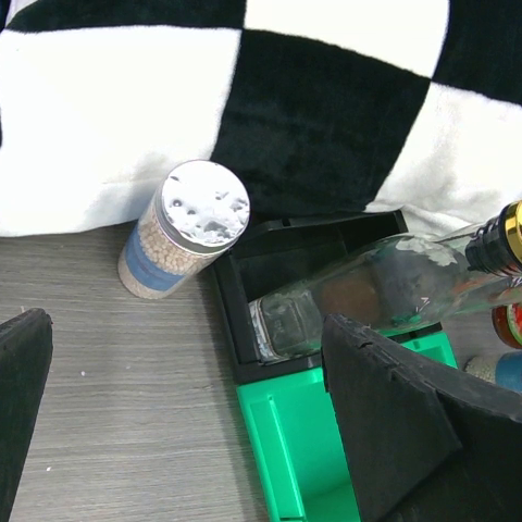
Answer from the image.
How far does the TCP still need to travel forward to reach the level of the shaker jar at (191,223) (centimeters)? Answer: 11.2 cm
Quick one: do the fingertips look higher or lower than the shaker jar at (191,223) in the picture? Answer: lower
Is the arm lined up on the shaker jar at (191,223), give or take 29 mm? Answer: no
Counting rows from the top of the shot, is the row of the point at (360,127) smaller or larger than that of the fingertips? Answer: smaller
